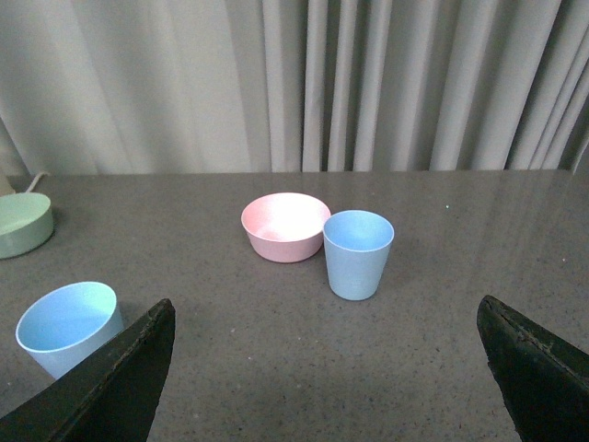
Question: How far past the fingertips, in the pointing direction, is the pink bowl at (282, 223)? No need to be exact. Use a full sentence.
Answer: Along the tool axis, the pink bowl at (282, 223) sits beyond the tool tip by 16 in.

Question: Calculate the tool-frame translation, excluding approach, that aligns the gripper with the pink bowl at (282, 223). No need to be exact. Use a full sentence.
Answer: The alignment correction needed for the pink bowl at (282, 223) in the gripper's own frame is 1 in left and 8 in down.

